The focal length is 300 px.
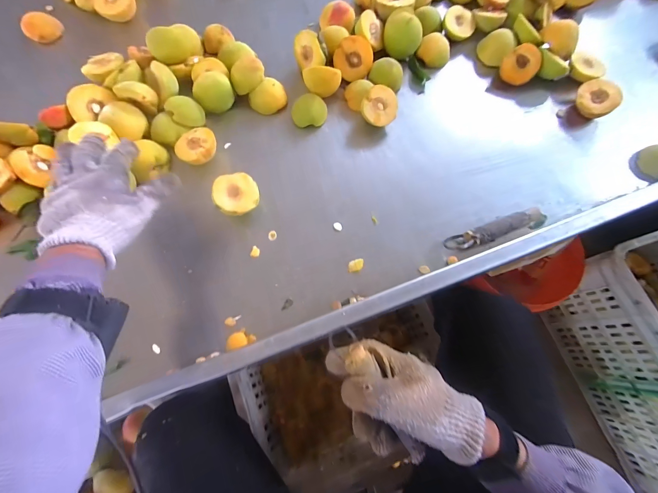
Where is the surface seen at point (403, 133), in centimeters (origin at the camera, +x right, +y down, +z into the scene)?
(12.2, -18.4, 49.3)

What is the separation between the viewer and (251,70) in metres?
0.484

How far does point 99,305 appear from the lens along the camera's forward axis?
27.4 cm

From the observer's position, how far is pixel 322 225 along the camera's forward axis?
17.39 inches

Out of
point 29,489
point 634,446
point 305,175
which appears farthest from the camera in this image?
point 634,446

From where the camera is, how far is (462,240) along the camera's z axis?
428 millimetres

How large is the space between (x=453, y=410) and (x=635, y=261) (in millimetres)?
914

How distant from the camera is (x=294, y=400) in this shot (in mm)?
586

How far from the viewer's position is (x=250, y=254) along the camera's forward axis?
42.5cm

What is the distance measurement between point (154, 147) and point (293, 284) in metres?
0.294

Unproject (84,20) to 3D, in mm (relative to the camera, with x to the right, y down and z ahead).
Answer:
(-452, -419, 560)

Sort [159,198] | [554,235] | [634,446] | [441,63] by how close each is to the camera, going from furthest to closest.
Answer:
[634,446], [441,63], [554,235], [159,198]

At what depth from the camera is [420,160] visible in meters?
0.487

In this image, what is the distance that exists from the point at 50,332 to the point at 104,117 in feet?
1.194

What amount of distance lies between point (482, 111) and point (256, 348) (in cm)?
51.2

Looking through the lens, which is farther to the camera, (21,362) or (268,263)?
(268,263)

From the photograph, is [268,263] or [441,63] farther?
[441,63]

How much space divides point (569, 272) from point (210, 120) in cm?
69.6

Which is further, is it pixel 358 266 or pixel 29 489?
pixel 358 266

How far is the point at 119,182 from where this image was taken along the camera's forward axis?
1.078 feet

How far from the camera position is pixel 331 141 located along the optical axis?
49.0 cm

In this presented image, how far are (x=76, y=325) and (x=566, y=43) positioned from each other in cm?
76.5

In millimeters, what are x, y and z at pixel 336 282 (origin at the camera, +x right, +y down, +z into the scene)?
(10, 49, 413)
